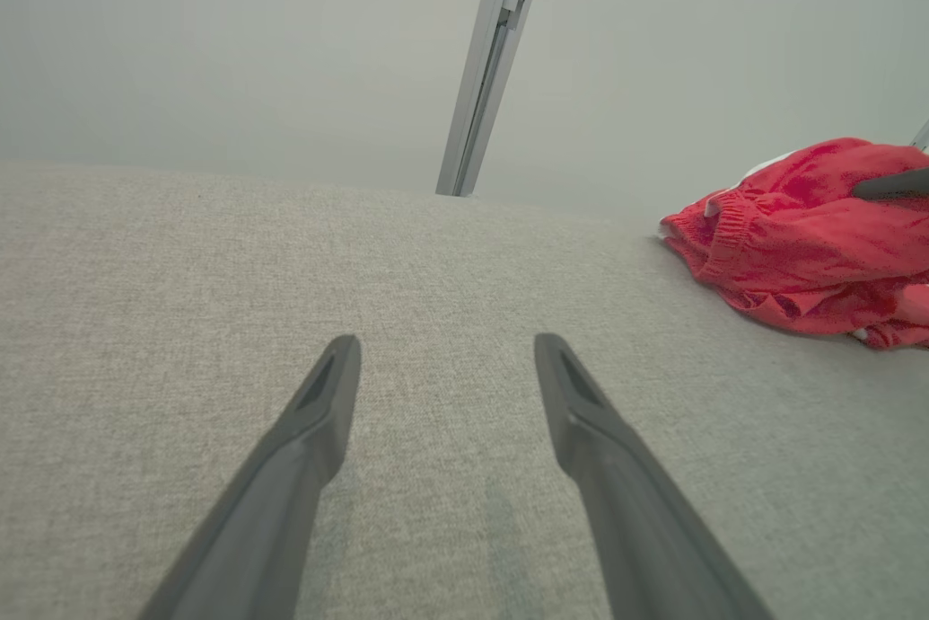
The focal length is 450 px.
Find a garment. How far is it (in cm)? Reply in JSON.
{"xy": [810, 254], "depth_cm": 25.2}
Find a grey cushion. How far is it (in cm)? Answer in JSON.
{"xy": [119, 302], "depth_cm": 16.5}
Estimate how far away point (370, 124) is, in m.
0.561
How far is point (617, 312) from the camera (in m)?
0.240
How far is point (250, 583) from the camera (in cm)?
5.6
